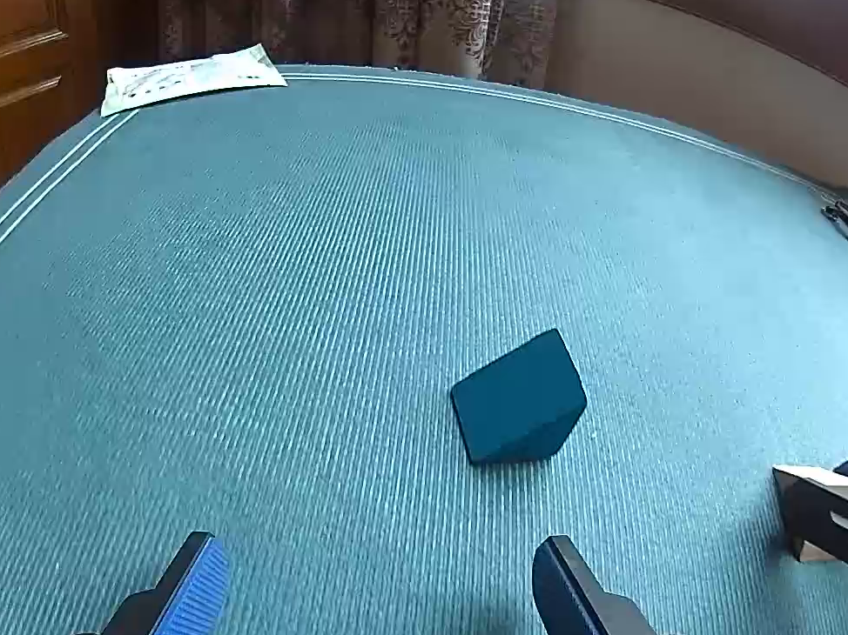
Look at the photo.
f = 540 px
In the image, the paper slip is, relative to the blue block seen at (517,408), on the left.
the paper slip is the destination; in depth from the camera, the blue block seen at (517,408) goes farther
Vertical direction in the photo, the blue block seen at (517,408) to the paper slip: up.
